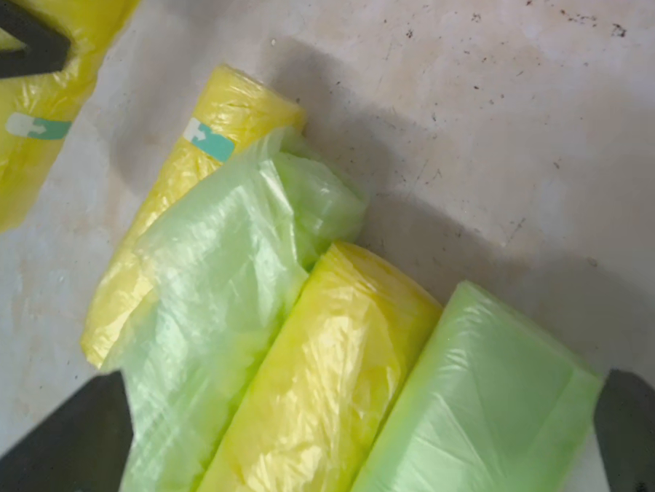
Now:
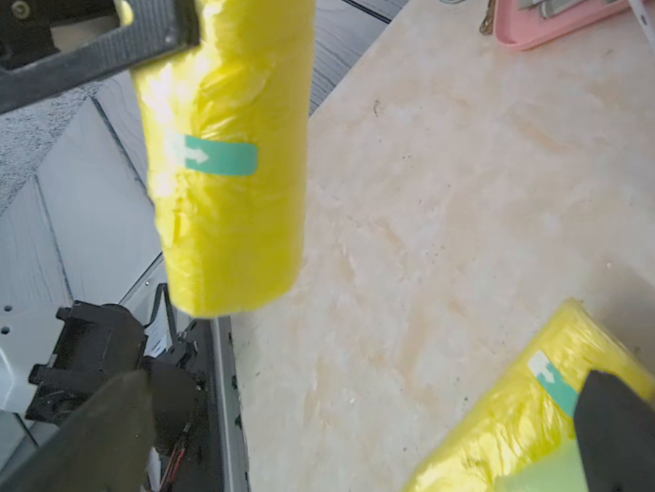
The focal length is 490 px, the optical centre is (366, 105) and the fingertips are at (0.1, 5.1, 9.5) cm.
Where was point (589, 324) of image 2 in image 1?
[241, 79]
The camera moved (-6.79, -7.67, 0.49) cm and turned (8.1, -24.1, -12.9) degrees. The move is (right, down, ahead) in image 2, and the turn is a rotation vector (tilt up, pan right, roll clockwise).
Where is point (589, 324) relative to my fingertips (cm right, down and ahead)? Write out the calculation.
Same point in image 1: (241, 79)
Lens distortion: small, but non-square pixels can throw off triangulation
Estimated depth ≈ 22.8 cm
Right of the camera ≈ 10.4 cm
Down from the camera ≈ 9.5 cm
From the fingertips = (right, down, depth) - fingertips = (10.4, 9.5, 22.8) - (0.1, 5.1, 9.5) = (10.3, 4.4, 13.3) cm
Would the fingertips close on that exact spot? no
